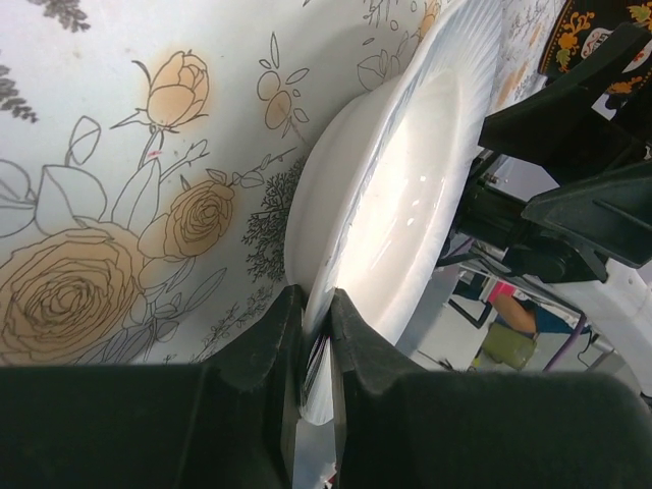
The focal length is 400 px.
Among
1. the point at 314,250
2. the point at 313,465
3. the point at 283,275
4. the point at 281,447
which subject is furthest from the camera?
the point at 313,465

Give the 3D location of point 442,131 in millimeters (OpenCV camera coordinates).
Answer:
(64, -60, 206)

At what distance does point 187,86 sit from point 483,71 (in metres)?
0.145

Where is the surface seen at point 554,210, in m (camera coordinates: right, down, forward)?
(0.129, -0.021, 0.217)

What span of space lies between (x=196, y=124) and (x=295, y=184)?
59 mm

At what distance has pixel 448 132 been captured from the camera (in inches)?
8.16

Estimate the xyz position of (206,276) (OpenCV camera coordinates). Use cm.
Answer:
(-3.9, 1.0, 13.8)

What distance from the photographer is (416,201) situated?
22.9 centimetres

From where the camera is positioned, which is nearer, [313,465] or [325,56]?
[325,56]

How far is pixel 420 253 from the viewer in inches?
9.39

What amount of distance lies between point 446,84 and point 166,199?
0.135 meters

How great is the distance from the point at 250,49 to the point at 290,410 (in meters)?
0.094

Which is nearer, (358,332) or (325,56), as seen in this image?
(358,332)

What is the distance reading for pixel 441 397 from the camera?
1.28 inches

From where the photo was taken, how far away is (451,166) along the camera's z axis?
0.733 feet

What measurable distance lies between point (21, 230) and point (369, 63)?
13.2cm

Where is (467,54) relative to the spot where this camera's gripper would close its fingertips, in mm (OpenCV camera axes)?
(62, -97, 12)

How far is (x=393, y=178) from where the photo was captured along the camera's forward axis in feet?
0.704

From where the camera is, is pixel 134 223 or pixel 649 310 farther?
pixel 649 310

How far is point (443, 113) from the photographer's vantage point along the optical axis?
19.6 cm

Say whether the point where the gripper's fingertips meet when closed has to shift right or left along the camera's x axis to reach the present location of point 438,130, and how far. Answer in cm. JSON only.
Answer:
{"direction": "right", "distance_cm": 6.3}

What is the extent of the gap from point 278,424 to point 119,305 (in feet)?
0.218

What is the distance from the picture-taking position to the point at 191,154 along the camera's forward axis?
107mm

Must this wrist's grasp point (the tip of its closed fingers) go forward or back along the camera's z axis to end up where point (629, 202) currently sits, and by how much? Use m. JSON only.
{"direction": "forward", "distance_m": 0.062}

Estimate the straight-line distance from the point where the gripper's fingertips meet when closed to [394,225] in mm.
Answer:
96

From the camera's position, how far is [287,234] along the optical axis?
14.8 cm

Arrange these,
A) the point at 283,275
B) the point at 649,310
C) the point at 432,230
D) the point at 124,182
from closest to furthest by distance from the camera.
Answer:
1. the point at 124,182
2. the point at 283,275
3. the point at 432,230
4. the point at 649,310
